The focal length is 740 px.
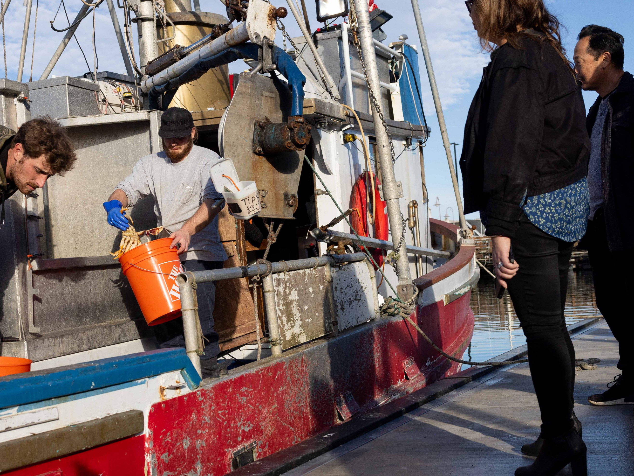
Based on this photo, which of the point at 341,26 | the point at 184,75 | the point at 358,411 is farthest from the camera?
the point at 341,26

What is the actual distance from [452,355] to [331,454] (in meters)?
4.61

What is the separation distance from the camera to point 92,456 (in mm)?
2663

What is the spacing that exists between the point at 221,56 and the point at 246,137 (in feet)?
2.37

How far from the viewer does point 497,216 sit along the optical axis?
278 centimetres

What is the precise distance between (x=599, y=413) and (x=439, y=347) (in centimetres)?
333

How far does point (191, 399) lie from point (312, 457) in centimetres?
70

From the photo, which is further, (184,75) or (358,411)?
(184,75)

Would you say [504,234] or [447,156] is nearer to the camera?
[504,234]

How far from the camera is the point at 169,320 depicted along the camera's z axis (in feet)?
14.4

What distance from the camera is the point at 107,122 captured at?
506cm

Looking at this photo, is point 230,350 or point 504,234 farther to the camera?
point 230,350

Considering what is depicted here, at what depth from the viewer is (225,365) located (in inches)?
147

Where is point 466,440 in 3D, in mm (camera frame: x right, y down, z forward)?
(716, 970, 3600)

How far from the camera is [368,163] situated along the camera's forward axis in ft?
20.6

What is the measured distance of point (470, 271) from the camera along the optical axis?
9087 mm

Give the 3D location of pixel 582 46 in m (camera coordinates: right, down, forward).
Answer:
(1.39, -1.01, 4.02)

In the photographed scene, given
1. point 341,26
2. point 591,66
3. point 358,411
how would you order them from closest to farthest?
1. point 591,66
2. point 358,411
3. point 341,26

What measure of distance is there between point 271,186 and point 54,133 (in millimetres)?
2638

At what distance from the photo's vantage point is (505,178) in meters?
2.76

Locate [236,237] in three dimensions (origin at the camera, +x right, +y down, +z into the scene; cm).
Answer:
(-58, 0, 536)

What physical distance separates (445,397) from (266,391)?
1434 mm

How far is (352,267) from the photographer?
17.2 ft
